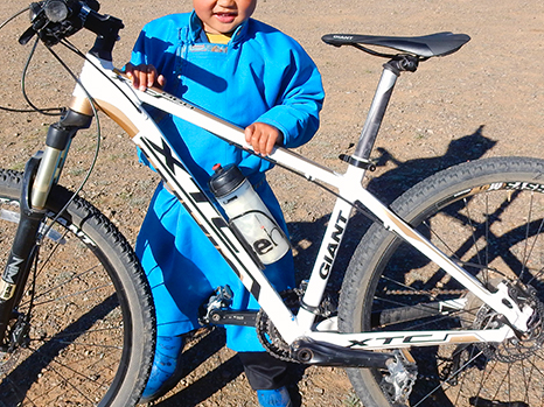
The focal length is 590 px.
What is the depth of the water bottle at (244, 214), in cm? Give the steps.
Endpoints: (215, 166), (279, 260)
True span ≈ 40.3 cm
Span in pixels = √((279 − 215)² + (260 − 166)²) = 114 px
Distance = focal length × true span / span in pixels = 590 × 40.3 / 114 = 208.6 cm
